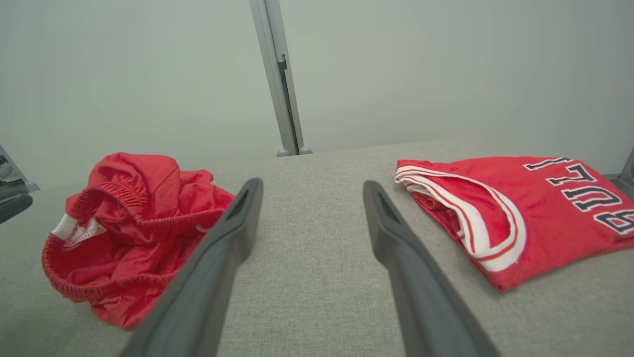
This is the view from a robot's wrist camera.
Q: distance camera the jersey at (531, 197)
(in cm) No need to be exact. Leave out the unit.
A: 25
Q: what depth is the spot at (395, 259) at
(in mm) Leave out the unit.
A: 77
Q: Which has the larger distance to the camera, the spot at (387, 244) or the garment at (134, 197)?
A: garment at (134, 197)
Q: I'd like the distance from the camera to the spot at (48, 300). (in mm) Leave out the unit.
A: 250
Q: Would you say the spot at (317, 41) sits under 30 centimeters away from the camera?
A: no
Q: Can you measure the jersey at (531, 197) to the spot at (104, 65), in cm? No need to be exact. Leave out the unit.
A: 95
